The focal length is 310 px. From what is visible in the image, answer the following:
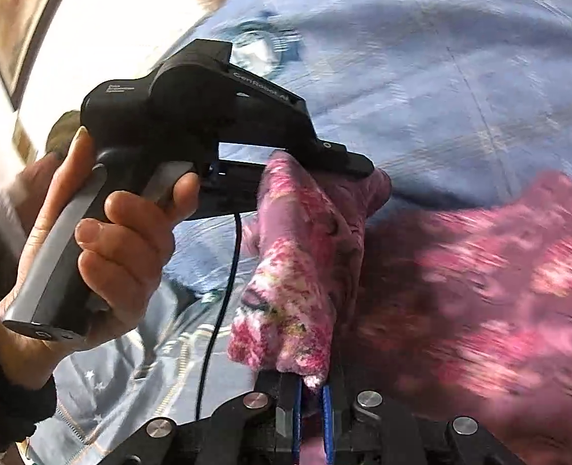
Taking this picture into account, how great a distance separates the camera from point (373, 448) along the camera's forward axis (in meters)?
0.061

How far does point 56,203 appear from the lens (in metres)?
0.129

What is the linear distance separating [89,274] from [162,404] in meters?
0.282

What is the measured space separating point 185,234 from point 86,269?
1.484 ft

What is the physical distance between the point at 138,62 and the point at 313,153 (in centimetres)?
81.8

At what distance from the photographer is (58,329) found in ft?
0.337

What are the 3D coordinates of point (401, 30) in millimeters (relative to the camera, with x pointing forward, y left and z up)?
(285, -127, 235)

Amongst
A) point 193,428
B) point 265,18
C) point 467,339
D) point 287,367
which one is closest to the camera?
point 193,428

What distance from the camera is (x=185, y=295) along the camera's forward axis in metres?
0.581

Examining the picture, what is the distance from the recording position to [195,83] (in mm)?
138

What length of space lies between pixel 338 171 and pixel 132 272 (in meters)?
0.136

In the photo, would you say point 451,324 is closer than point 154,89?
No

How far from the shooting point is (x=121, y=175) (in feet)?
0.474

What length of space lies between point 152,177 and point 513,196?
330 millimetres

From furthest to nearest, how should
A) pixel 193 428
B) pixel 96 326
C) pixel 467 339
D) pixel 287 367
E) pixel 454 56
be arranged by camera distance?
pixel 454 56, pixel 467 339, pixel 96 326, pixel 287 367, pixel 193 428

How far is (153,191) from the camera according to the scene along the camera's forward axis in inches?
5.79

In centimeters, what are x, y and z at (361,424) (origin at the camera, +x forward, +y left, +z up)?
(7.0, -2.0, -5.1)

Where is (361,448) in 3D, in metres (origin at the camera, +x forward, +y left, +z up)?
(0.062, -0.018, -0.053)

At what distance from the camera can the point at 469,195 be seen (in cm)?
29.5

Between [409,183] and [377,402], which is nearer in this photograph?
[377,402]

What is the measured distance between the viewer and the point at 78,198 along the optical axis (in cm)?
13.2

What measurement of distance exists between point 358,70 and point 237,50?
195mm

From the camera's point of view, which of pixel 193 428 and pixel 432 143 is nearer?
pixel 193 428
